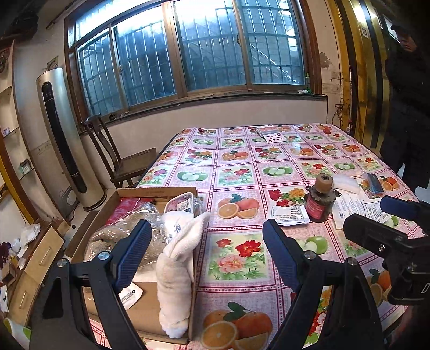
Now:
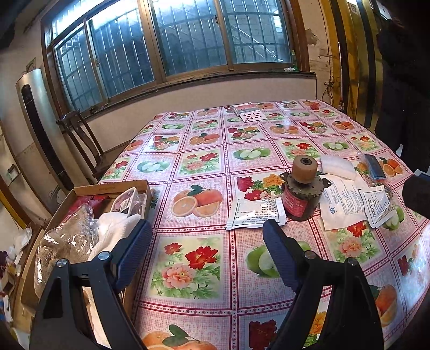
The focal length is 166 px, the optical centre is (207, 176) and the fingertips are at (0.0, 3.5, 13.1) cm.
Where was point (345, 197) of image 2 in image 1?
[351, 206]
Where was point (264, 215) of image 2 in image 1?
[293, 217]
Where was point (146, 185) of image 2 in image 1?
[196, 191]
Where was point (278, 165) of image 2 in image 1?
[299, 181]
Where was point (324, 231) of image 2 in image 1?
[336, 230]
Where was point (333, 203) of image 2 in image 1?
[342, 210]
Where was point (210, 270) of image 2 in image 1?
[257, 258]
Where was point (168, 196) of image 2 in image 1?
[212, 202]
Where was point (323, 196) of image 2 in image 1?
[334, 205]
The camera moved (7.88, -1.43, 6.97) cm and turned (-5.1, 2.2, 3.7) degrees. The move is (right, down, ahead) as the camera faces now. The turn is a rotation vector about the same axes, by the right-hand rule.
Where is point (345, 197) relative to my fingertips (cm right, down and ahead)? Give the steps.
Same point in image 1: (351, 206)
Lens distortion: too large to triangulate
Estimated depth ≈ 21.6 cm
Right of the camera ≈ 24.4 cm
Down from the camera ≈ 3.7 cm
From the fingertips = (right, down, depth) - fingertips = (24.4, 3.7, 21.6) - (0.0, 3.5, 13.1) = (24.4, 0.2, 8.5) cm
Between the fingers? no
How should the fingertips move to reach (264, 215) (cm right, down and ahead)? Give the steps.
Same point in image 1: (293, 217)
Lens distortion: too large to triangulate
Estimated depth ≈ 24.7 cm
Right of the camera ≈ 9.0 cm
Down from the camera ≈ 6.2 cm
From the fingertips = (right, down, depth) - fingertips = (9.0, 6.2, 24.7) - (0.0, 3.5, 13.1) = (9.0, 2.7, 11.6) cm
Between the fingers? no
